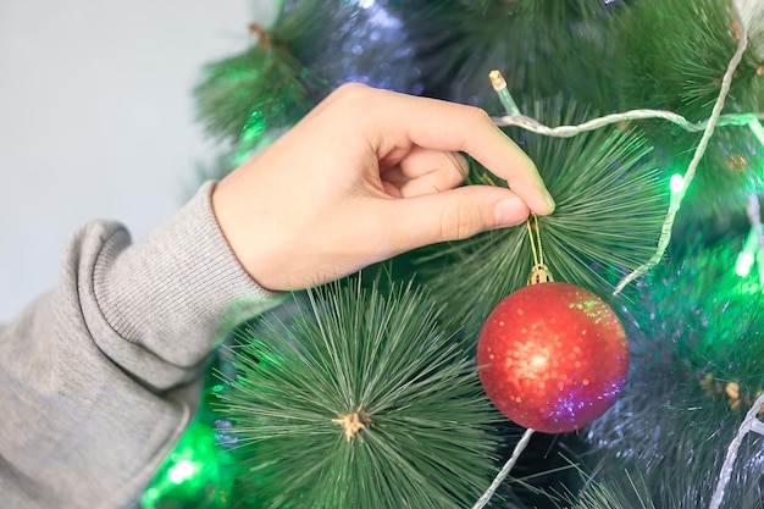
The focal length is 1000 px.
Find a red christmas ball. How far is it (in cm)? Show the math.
Pixel: (552, 357)
Edge pixels: (477, 343), (626, 371)
Apparent span = √((626 - 477)² + (371 - 343)²) = 152 px
Physical span ≈ 6.0 cm
Depth = focal length × physical span / apparent span = 1000 × 6.0 / 152 = 39.5 cm
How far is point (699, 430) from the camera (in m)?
0.433
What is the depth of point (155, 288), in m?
0.514
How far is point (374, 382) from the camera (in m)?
0.400
